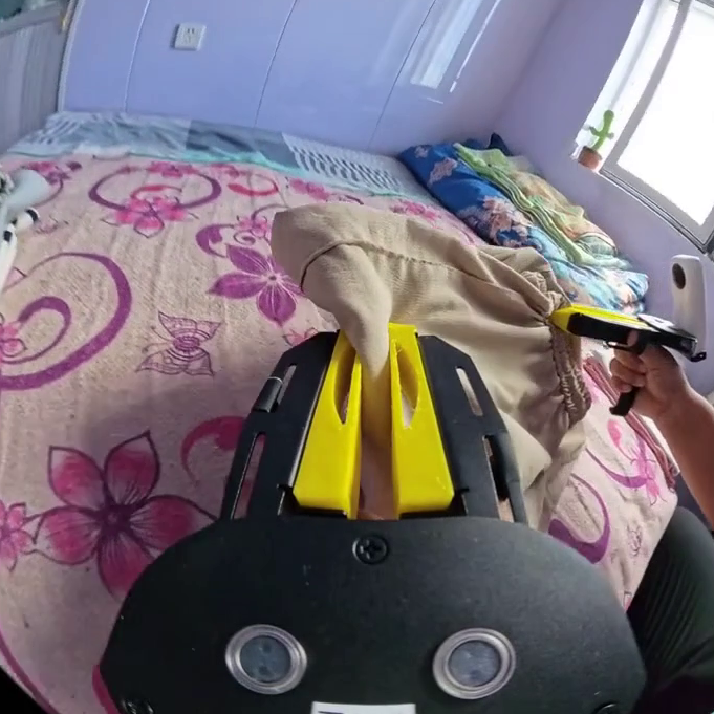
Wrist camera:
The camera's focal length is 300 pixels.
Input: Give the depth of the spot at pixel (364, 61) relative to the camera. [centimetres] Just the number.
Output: 90.4
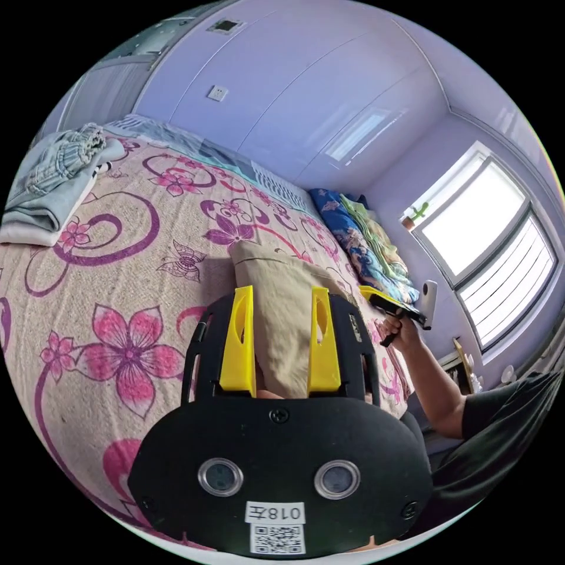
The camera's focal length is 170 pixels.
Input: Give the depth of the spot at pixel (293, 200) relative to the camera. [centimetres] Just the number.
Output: 105.6
